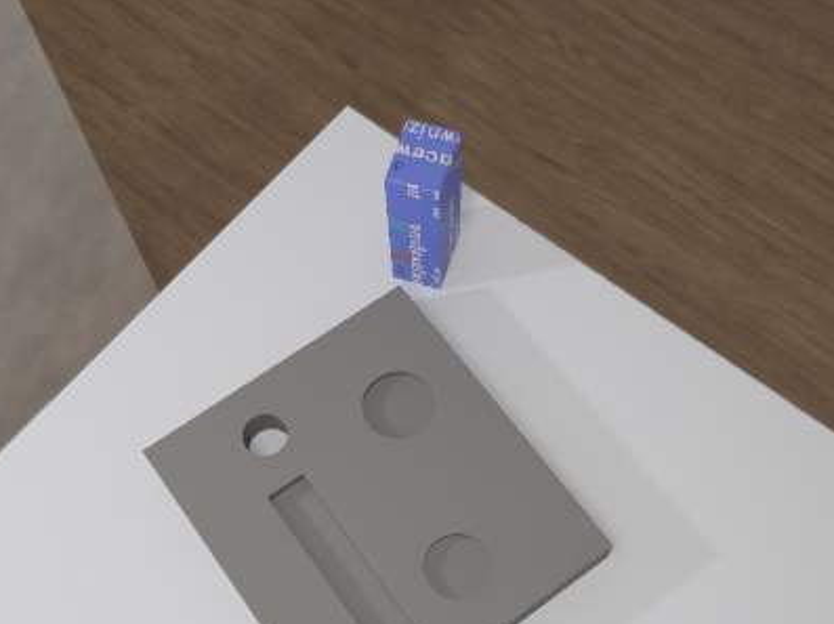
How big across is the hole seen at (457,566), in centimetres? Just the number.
3.0

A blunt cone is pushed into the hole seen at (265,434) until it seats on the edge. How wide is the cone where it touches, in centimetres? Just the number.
2.1

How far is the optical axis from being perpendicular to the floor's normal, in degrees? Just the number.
63

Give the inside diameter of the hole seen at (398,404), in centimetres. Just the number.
3.4

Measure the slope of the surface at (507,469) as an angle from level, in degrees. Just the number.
0

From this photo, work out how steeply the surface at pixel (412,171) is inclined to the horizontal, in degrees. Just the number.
0

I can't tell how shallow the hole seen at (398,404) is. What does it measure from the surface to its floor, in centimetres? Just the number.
0.5

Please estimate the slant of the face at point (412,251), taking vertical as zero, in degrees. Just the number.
0

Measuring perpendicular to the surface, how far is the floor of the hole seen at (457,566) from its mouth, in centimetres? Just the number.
0.4

